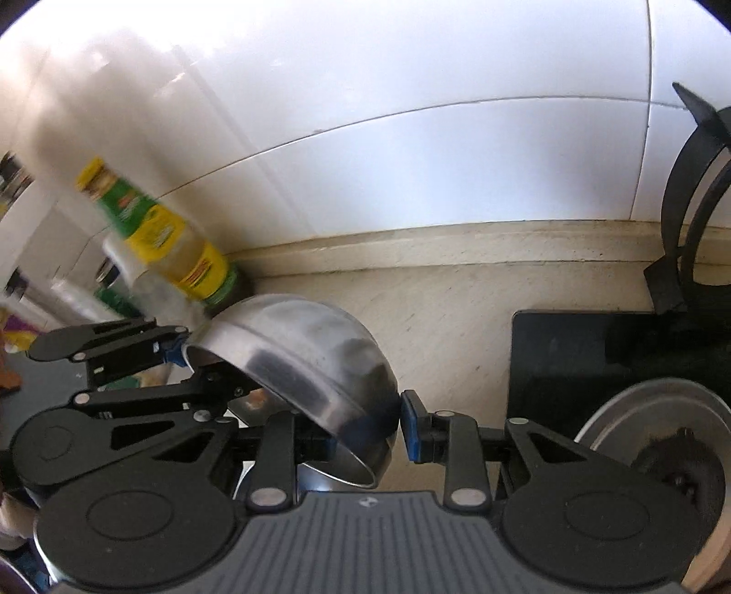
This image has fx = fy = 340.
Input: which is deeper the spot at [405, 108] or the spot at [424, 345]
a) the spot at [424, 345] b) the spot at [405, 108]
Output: a)
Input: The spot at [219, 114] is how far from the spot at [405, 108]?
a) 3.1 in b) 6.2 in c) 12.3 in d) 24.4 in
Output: b)
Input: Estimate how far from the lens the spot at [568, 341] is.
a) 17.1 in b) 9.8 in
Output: b)
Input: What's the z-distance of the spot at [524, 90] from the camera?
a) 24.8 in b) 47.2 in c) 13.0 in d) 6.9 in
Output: d)
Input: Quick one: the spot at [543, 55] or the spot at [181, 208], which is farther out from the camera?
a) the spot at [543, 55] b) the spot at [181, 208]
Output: b)
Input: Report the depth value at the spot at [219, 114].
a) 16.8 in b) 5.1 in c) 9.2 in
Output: c)
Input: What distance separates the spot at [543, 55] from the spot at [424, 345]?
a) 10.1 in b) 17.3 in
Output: a)
